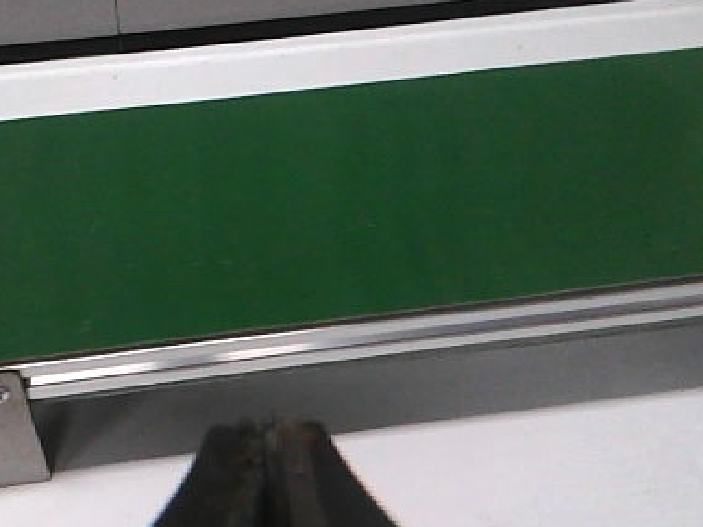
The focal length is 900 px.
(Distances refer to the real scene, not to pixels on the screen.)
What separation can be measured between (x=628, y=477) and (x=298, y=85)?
304 millimetres

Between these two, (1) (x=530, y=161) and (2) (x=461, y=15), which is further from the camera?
(2) (x=461, y=15)

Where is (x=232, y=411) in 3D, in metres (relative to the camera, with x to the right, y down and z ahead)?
(-0.051, 0.064, 0.388)

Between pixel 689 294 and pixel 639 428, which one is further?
pixel 639 428

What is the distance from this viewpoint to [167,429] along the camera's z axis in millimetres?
378

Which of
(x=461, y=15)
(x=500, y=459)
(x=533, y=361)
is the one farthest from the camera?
(x=461, y=15)

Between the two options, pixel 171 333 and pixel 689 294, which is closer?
pixel 171 333

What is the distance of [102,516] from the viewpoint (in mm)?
346

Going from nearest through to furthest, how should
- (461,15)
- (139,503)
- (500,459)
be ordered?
(139,503)
(500,459)
(461,15)

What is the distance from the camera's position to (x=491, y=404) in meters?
0.400

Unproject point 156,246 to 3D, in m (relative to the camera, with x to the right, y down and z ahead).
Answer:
(-0.078, -0.007, 0.357)

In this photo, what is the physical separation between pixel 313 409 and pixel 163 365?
87 mm

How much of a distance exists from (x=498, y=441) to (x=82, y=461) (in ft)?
0.568

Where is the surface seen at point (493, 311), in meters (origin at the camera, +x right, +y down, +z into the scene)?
(0.052, 0.018, 0.345)

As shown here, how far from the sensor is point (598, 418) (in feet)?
1.304

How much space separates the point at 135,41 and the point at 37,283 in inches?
11.47

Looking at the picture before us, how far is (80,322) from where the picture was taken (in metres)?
0.326

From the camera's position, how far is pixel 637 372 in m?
0.417

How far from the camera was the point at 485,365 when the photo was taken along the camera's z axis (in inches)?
16.33

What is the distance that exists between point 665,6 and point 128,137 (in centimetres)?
40.4

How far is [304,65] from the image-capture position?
0.576 meters

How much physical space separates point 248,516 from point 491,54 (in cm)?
53.2

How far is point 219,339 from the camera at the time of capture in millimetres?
326
